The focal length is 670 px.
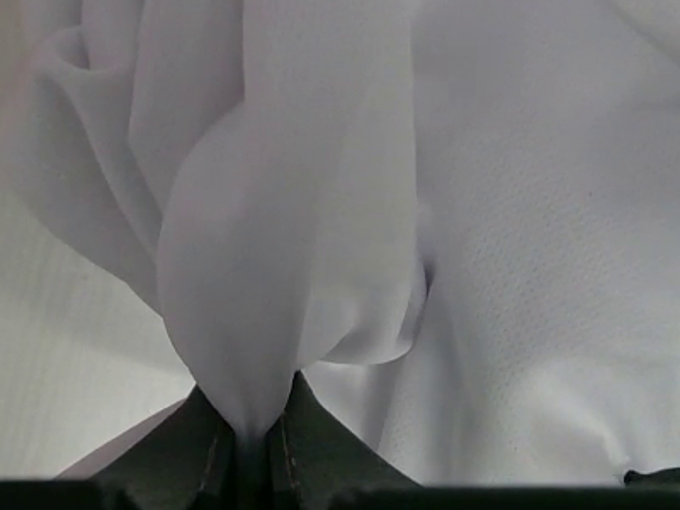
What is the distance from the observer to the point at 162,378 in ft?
0.903

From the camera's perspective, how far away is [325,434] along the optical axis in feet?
0.301

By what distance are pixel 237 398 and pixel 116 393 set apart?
194 millimetres

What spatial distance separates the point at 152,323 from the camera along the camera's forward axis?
264 mm

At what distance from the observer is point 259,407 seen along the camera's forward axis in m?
0.102

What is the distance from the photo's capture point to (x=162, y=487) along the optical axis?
0.230ft

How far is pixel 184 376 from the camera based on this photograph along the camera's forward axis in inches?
10.88

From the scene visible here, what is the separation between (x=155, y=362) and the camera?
272 mm

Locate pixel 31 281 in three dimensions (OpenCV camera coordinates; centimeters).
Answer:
(-12.2, 1.0, 25.1)

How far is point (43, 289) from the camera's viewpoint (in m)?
0.253

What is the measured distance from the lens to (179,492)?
6.9 centimetres

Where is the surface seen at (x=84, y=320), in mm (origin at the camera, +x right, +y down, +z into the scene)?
(-104, 27, 261)

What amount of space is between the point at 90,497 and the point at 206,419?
6.5 cm

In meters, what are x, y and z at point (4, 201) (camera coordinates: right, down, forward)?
(-0.125, -0.020, 0.237)
